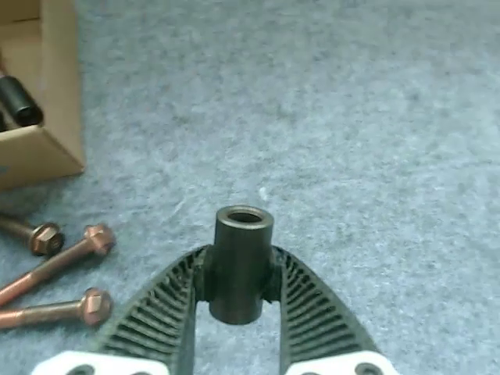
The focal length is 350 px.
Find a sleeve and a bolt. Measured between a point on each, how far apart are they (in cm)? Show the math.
Sleeve: at (241, 262), depth ≈ 10.4 cm
Bolt: at (55, 265), depth ≈ 20.3 cm
Offset across the image ≈ 11.4 cm
Depth offset = 20.3 − 10.4 = 9.9 cm
Total distance = √(offset across the image² + depth offset²) = √(11.4² + 9.9²) = 15.1 cm
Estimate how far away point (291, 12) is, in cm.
28.3
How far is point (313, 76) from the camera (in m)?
0.260
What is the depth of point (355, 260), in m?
0.209
